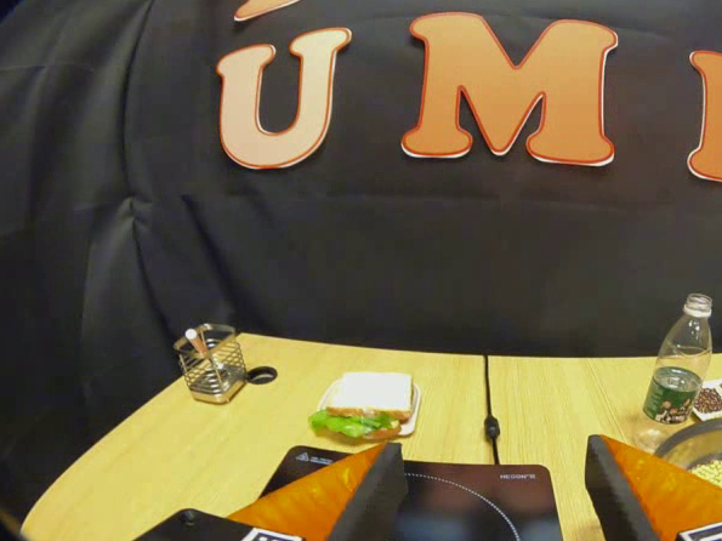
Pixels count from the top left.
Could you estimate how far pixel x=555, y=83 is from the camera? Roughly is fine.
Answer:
Roughly 0.45 meters from the viewpoint.
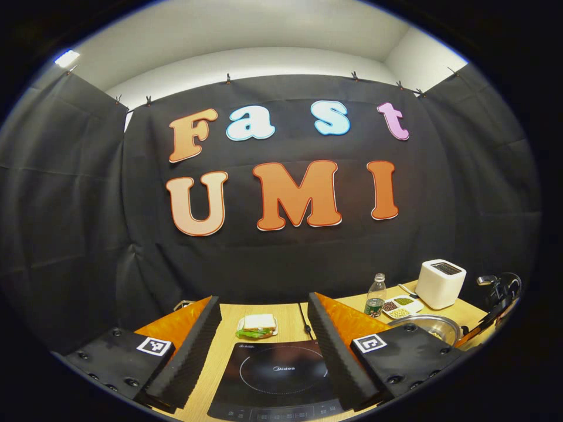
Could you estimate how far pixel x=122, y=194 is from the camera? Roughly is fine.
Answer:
Roughly 0.63 meters from the viewpoint.
